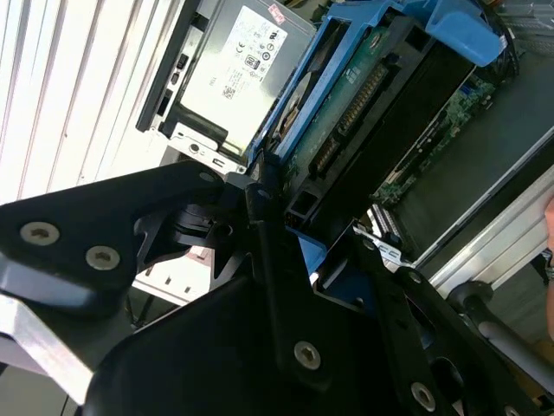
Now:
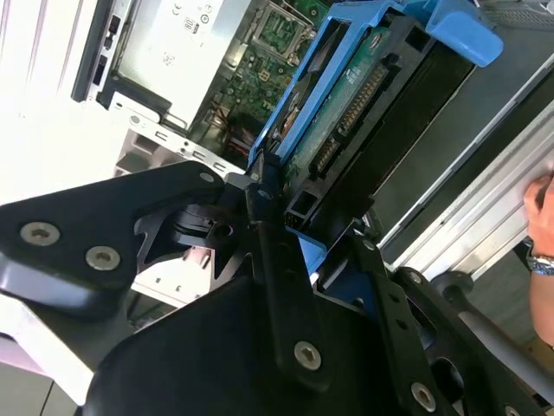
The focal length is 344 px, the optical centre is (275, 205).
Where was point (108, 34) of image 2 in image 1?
[176, 70]
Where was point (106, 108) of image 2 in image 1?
[168, 138]
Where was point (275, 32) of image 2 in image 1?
hidden
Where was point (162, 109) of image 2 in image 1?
[220, 138]
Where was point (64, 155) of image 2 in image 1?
[103, 171]
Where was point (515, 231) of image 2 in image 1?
[535, 244]
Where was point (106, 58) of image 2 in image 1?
[171, 91]
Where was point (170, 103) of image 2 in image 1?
[226, 132]
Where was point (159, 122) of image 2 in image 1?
[217, 150]
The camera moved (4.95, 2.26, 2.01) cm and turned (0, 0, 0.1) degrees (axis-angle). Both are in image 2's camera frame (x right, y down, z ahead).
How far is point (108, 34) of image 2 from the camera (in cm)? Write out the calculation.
Match in image 1: (176, 70)
Lens distortion: small
With the camera's turn undone = (176, 70) rotated by (0, 0, -0.1) degrees = (176, 70)
Parallax in x = 176 - 108 = 68 px
Pixels from centre = 176 - 275 = -99 px
Depth = (focal length × move right - pixels from centre × move ahead) / parallax = (344 × 4.95 - (-99) × 2.01) / 68 = (1702.8 - (-198.99)) / 68 = 1901.79 / 68 = 28.0 cm
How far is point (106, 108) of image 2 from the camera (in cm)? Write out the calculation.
Match in image 1: (168, 138)
Lens distortion: small
With the camera's turn undone = (168, 138) rotated by (0, 0, -0.1) degrees = (168, 138)
Parallax in x = 168 - 106 = 62 px
Pixels from centre = 168 - 275 = -107 px
Depth = (focal length × move right - pixels from centre × move ahead) / parallax = (344 × 4.95 - (-107) × 2.01) / 62 = (1702.8 - (-215.07)) / 62 = 1917.87 / 62 = 30.9 cm
